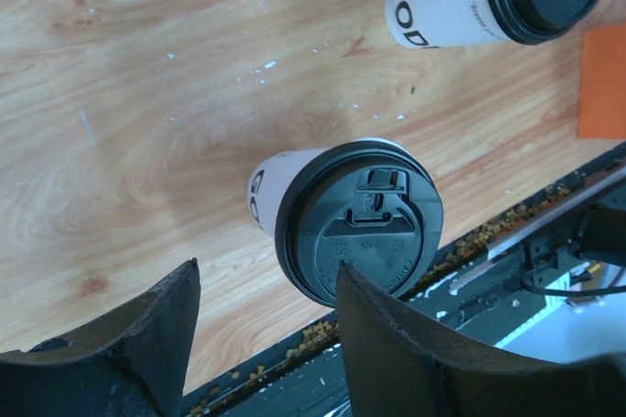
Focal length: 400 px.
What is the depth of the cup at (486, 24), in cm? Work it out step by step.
Physical span: about 12.4 cm
Edge pixels: (387, 24), (574, 24)
Span in the image = 574 - 387 = 187 px
Depth = focal length * physical span / span in the image = 400 * 12.4 / 187 = 26.5 cm
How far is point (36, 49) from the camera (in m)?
0.23
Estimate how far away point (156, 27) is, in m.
0.25
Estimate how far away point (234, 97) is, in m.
0.28
